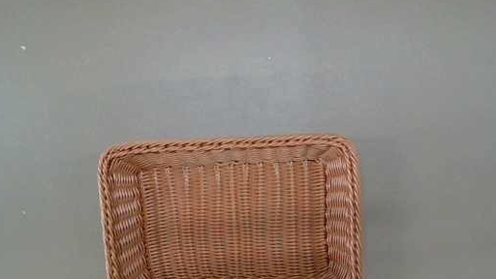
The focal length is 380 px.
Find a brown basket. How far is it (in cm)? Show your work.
Location: (225, 227)
Opposite edges: (104, 233), (358, 222)
Size in pixels = √((358 − 104)² + (233 − 222)²) = 254 px
Actual size ≈ 33.7 cm
Depth = focal length × actual size / size in pixels = 380 × 33.7 / 254 = 50.4 cm
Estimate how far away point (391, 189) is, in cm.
54.9
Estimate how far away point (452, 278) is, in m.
0.560
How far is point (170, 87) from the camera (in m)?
0.542
